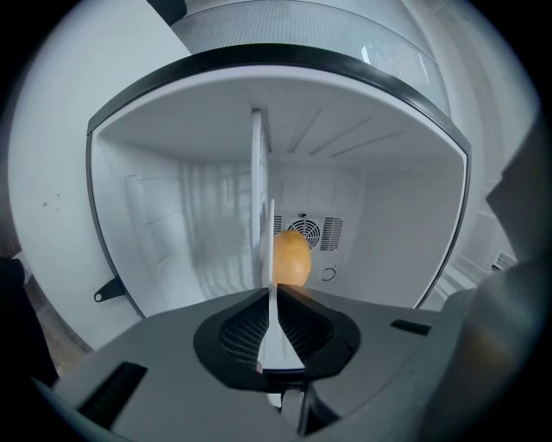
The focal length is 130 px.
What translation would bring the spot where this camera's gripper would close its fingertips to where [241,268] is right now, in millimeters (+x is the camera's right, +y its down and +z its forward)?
(-95, 65, 201)

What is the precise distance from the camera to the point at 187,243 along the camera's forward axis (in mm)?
231

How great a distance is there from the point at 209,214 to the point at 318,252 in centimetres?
26.9

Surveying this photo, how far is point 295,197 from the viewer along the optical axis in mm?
267

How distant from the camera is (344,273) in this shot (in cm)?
31.7

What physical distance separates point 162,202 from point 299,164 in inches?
9.95

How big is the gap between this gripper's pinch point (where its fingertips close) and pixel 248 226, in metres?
0.186

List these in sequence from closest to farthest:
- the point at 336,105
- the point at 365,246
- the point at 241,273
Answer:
the point at 336,105
the point at 365,246
the point at 241,273

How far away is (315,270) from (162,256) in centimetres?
33.2

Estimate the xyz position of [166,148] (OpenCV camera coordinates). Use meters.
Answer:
(-0.149, -0.098, 0.132)

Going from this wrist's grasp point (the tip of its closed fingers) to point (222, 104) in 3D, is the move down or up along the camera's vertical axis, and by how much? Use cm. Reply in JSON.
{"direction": "up", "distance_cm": 13.3}

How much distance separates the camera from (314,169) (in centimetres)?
25.0

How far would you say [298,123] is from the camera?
0.098 meters

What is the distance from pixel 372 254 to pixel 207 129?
1.082 ft

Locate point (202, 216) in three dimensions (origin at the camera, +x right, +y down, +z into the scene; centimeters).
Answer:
(-16.0, -1.0, 26.1)

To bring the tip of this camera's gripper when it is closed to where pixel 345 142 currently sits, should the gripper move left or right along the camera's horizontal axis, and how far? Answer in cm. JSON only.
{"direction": "right", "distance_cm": 7.3}

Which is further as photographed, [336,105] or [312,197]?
[312,197]

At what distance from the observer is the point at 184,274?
8.54 inches

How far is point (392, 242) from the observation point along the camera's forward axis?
0.177m

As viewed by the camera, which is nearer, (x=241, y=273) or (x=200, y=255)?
(x=200, y=255)

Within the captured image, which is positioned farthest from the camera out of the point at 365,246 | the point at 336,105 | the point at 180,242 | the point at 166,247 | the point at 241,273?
the point at 241,273

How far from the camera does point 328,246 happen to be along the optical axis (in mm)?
301

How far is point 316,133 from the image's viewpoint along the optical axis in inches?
4.58

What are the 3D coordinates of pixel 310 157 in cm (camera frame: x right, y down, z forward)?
(6.4, -11.9, 22.6)

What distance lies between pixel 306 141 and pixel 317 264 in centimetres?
28.2

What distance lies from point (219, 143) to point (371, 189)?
28.5 centimetres

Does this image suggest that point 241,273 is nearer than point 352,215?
No
